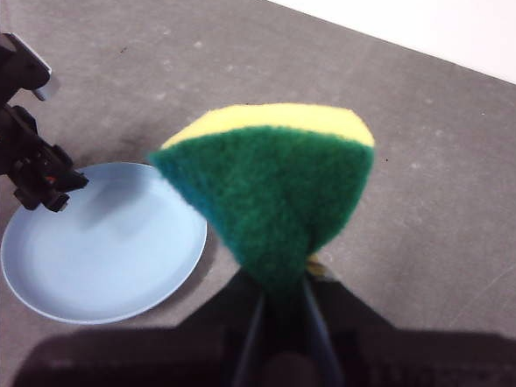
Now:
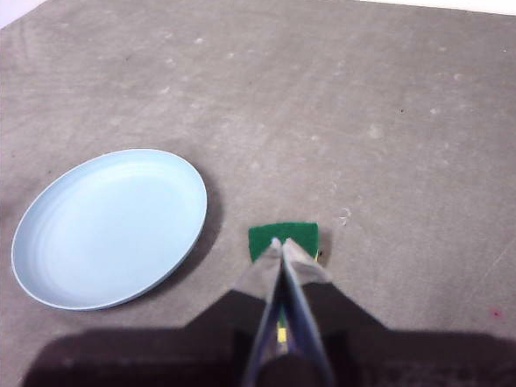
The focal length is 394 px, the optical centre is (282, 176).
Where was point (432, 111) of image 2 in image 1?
[413, 165]
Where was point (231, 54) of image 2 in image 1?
[231, 67]
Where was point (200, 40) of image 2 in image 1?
[199, 44]
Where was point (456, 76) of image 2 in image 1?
[438, 132]
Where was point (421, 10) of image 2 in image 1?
[414, 55]
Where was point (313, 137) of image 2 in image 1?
hidden
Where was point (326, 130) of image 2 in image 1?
hidden
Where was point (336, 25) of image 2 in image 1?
[335, 55]
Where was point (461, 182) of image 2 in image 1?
[431, 242]
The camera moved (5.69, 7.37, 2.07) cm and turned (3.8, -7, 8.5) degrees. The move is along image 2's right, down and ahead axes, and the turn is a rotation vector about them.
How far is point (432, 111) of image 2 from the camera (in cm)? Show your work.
In image 1: (413, 165)
Lens distortion: small
Corrected for the turn = (413, 165) rotated by (-3.8, 7, -8.5) degrees = (467, 167)
Disparity in y = 167 - 111 = 56 px
Pixels from centre = 167 - 176 = -9 px
Depth = (focal length * move down - pixels from centre * move ahead) / disparity = (394 * 7.37 - (-9) * 2.07) / 56 = (2903.78 - (-18.63)) / 56 = 2922.41 / 56 = 52.2 cm
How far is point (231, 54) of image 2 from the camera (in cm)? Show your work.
In image 1: (231, 67)
Lens distortion: small
Corrected for the turn = (231, 67) rotated by (-3.8, 7, -8.5) degrees = (266, 101)
Disparity in y = 101 - 54 = 47 px
Pixels from centre = 101 - 176 = -75 px
Depth = (focal length * move down - pixels from centre * move ahead) / disparity = (394 * 7.37 - (-75) * 2.07) / 47 = (2903.78 - (-155.25)) / 47 = 3059.03 / 47 = 65.1 cm
